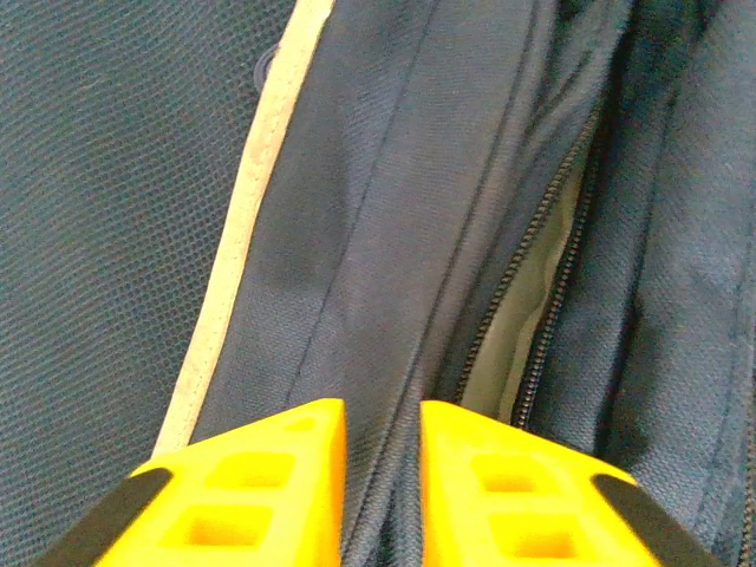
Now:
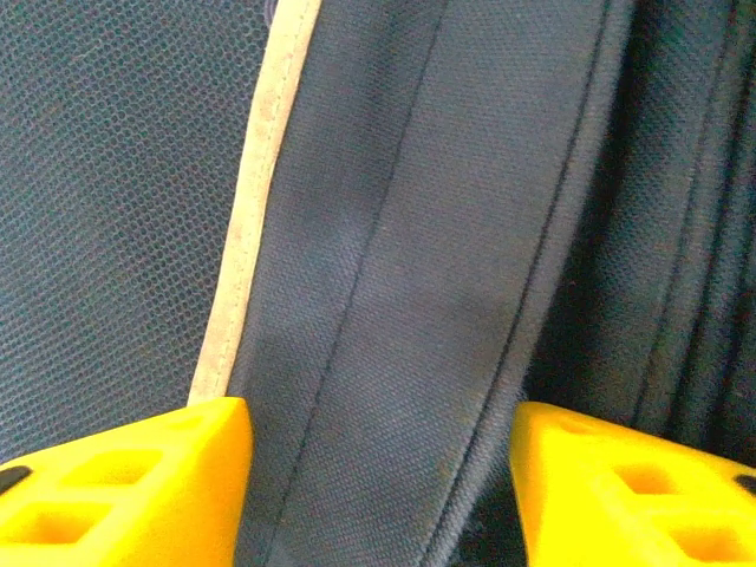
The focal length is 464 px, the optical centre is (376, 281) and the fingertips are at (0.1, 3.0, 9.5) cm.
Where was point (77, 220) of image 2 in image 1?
[70, 237]
